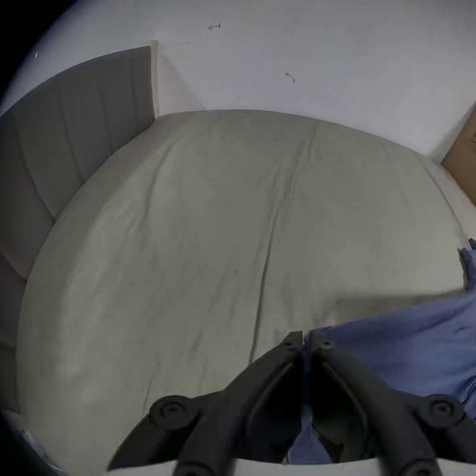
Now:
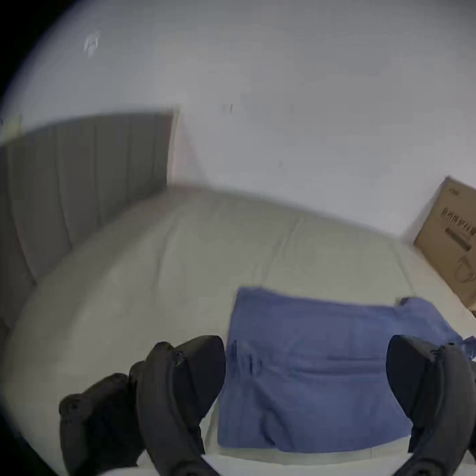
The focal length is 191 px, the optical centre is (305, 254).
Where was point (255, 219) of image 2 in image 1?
[265, 131]
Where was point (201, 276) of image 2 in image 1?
[204, 203]
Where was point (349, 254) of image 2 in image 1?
[382, 168]
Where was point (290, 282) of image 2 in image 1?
[322, 197]
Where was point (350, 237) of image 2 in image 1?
[378, 150]
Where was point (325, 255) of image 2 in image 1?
[356, 166]
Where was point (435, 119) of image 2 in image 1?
out of view
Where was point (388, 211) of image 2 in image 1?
[415, 126]
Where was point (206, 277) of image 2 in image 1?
[211, 204]
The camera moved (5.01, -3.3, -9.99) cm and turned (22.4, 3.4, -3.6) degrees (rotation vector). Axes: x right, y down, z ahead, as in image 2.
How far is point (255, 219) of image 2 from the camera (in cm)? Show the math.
Same point in image 1: (265, 131)
Lens distortion: too large to triangulate
Depth by eye ≈ 70.3 cm
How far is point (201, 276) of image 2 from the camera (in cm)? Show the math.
Same point in image 1: (204, 203)
Lens distortion: too large to triangulate
Depth by eye ≈ 39.1 cm
